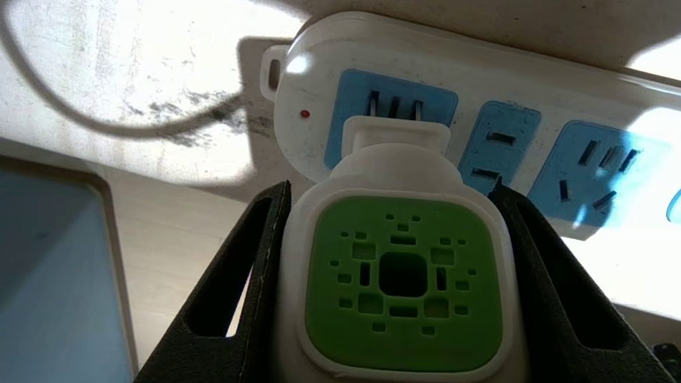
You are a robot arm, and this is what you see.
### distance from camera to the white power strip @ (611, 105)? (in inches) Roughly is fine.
6 in

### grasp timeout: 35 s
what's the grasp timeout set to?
The grasp timeout is 35 s.

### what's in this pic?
A black gripper is holding a white object with a green patterned face in front of a white power strip with blue sockets.

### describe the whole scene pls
A white object with a green face, covered in square and rectangular cutouts, sits between two black gripper fingers. Behind it is a white power strip with blue socket panels on a pale, scuffed surface. Strong light leaves bright patches and shadows, and part of a blue-grey panel with a brown edge shows at the left.

